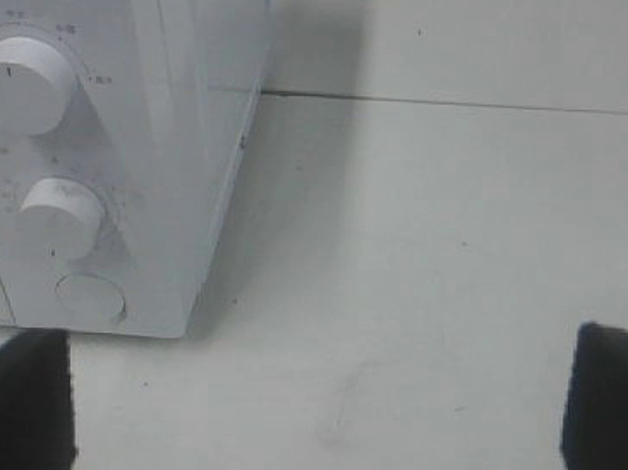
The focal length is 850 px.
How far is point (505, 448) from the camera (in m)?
0.43
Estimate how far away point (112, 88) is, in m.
0.35
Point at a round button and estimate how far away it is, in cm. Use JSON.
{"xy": [26, 79], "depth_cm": 33.4}
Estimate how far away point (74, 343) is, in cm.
47.5
